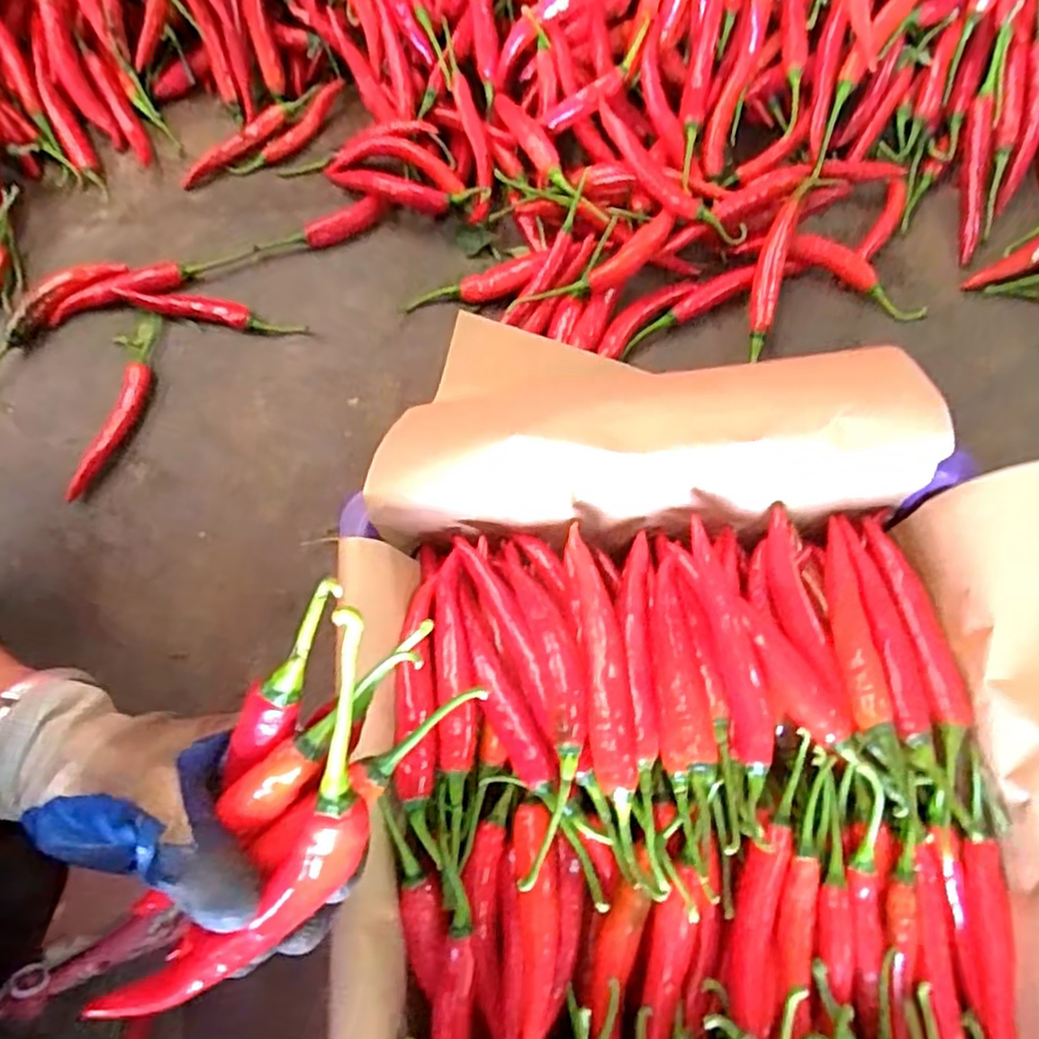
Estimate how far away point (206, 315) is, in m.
0.534
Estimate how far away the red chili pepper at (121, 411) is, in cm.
52.4
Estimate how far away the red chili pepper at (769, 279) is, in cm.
50.0
